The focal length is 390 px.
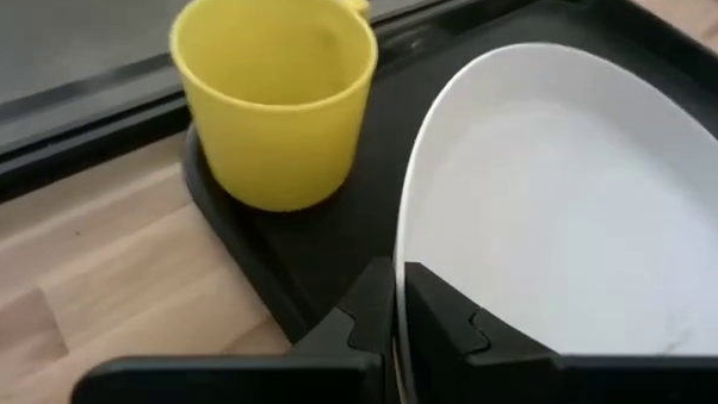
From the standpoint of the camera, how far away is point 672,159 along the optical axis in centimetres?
17.8

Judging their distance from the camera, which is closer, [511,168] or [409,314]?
[409,314]

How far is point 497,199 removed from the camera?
15.6 cm

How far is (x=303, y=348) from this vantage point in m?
0.060

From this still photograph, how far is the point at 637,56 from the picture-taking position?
35.5cm

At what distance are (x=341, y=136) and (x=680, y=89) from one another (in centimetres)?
34.4

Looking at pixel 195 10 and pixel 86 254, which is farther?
pixel 86 254

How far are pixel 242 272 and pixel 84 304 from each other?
81 millimetres

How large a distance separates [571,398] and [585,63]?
0.571 feet

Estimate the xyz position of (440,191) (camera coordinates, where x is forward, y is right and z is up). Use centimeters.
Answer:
(14.4, 3.1, 0.4)

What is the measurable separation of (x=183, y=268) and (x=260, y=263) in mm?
47

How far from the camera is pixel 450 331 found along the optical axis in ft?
0.213

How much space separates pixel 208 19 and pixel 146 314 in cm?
14.5

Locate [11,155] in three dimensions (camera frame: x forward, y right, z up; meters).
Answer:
(0.212, -0.192, 0.026)

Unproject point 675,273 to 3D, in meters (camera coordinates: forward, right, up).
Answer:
(0.164, 0.137, -0.031)

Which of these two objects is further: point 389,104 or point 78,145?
point 389,104

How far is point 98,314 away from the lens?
18.8 centimetres

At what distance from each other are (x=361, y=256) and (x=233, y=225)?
0.237 ft

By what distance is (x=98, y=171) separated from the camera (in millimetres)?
229

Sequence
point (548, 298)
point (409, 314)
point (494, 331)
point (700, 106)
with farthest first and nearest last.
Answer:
point (700, 106), point (548, 298), point (409, 314), point (494, 331)

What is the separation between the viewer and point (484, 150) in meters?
0.159

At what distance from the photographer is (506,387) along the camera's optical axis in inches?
1.72

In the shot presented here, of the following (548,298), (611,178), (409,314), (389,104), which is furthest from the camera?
(389,104)
